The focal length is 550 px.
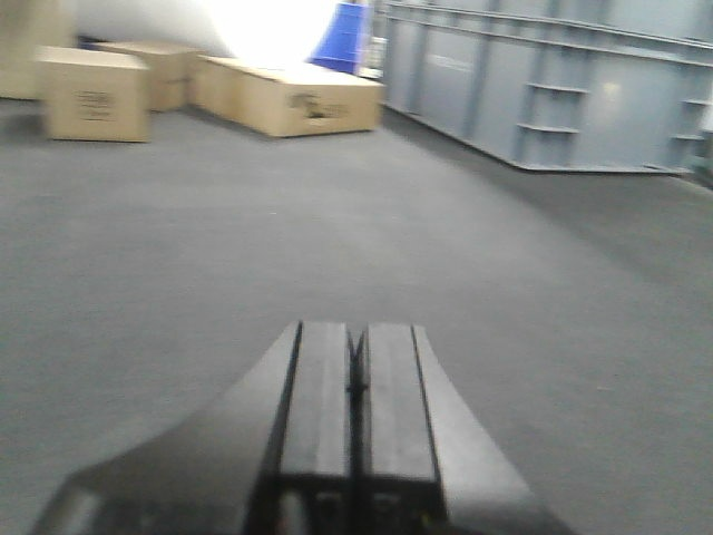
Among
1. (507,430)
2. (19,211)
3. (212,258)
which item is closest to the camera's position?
(507,430)

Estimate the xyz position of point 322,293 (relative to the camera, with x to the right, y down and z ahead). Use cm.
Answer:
(-1.7, 4.0, 43.1)

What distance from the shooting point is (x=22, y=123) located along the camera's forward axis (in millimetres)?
736

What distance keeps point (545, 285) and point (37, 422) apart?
40.8 centimetres

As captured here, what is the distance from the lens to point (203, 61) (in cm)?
94.0

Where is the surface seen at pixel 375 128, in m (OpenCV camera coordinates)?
(0.060, -0.216, 1.041)

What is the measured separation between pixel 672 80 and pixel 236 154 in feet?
2.322

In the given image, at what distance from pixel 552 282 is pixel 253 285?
275 millimetres

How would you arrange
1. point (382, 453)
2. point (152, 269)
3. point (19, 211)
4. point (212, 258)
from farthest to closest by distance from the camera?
point (19, 211)
point (212, 258)
point (152, 269)
point (382, 453)

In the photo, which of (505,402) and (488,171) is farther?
(488,171)

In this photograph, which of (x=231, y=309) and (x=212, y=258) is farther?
(x=212, y=258)

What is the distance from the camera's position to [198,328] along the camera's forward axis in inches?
14.39

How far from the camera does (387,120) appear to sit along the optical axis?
1.126 meters

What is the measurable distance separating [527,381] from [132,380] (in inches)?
9.59

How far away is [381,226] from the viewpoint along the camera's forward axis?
0.582 metres

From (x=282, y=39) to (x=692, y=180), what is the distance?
2.712ft

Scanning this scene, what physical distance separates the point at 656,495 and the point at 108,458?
27.3 cm

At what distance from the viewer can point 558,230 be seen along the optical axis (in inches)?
25.59

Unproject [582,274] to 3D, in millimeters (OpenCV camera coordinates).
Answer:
(230, 31, 537)

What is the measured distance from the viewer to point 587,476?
29.0 centimetres

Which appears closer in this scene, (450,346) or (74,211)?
(450,346)

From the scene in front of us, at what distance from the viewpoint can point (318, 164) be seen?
772 mm

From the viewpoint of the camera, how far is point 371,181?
0.732 m
